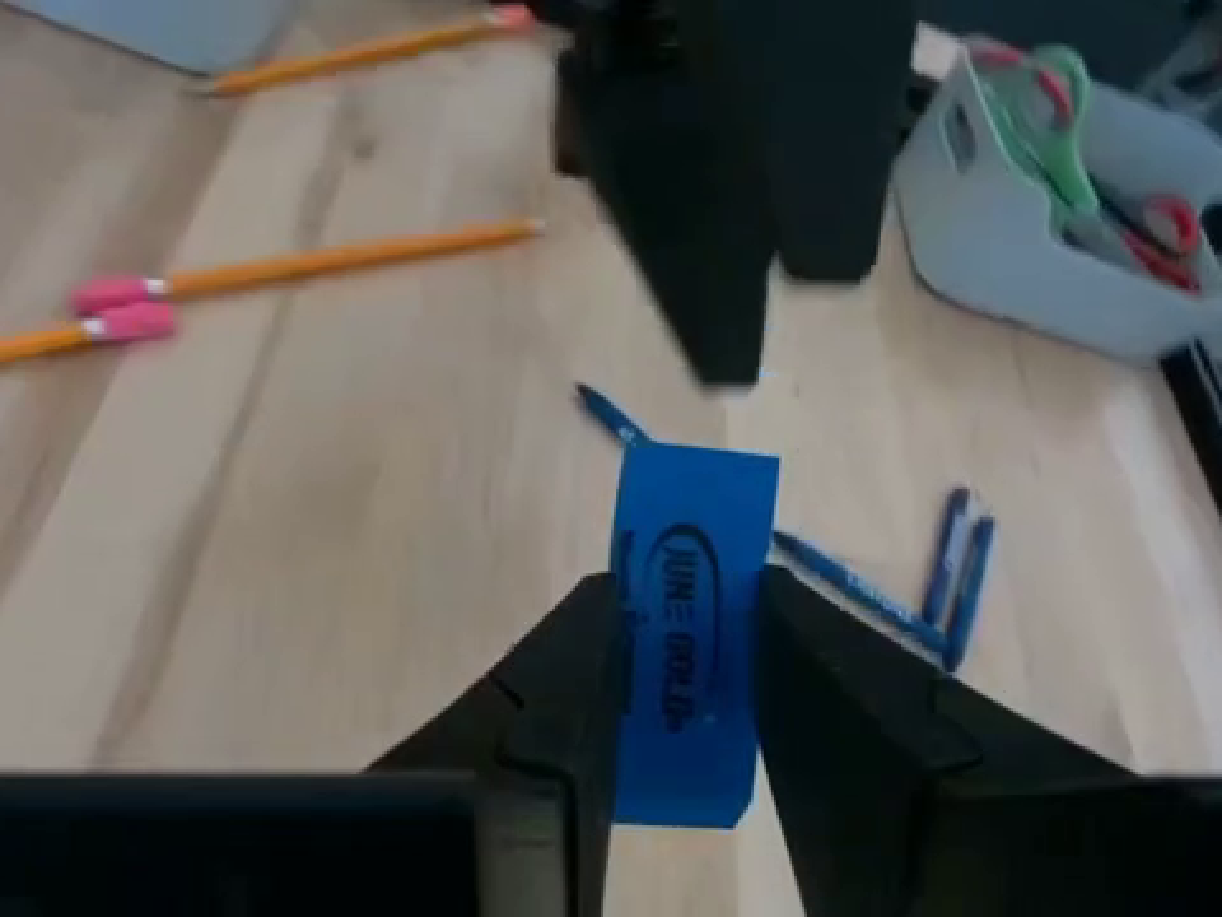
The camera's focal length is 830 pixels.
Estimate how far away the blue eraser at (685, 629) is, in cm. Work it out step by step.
Real size ≈ 4.8 cm
Endpoints: (669, 825), (700, 449)
Apparent size = sqrt((700 - 669)^2 + (825 - 449)^2) = 377 px
Distance = focal length * real size / apparent size = 830 * 4.8 / 377 = 10.6 cm
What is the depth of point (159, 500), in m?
0.265
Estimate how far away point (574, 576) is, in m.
0.302
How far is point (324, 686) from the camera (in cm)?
25.4
